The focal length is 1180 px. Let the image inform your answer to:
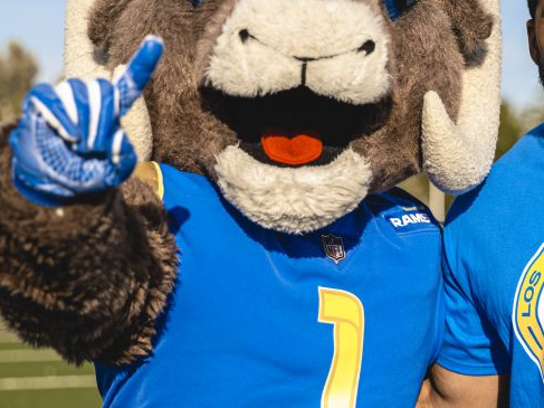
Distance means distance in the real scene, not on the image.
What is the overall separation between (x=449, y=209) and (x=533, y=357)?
0.41 metres

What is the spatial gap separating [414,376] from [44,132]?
101 centimetres

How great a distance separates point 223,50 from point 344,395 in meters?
0.68

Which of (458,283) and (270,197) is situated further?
(458,283)

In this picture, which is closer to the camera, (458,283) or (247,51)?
(247,51)

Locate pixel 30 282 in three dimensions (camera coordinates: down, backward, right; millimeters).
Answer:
(117, -1864, -361)

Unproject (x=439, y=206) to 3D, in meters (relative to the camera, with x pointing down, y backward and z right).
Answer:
(0.08, -36.22, 5.17)

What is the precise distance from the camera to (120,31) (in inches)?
89.2

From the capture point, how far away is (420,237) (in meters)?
2.39

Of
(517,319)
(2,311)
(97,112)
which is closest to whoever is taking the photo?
(97,112)

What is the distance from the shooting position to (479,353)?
2505 mm

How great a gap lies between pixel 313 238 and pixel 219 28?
17.0 inches

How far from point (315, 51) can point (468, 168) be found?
530 millimetres

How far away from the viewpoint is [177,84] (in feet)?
7.16

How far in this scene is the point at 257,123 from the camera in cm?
209

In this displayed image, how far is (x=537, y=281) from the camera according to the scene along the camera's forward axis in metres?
2.30

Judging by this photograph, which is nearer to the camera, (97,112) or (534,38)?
(97,112)

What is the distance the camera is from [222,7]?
209 centimetres

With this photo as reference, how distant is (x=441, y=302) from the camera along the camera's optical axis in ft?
8.09

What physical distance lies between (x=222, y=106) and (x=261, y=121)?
0.26ft

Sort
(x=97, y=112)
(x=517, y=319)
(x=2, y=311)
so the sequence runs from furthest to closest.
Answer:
(x=517, y=319)
(x=2, y=311)
(x=97, y=112)

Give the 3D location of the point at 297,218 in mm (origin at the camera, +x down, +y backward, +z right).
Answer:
(25, -2057, 45)

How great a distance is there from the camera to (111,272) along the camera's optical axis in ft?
6.24
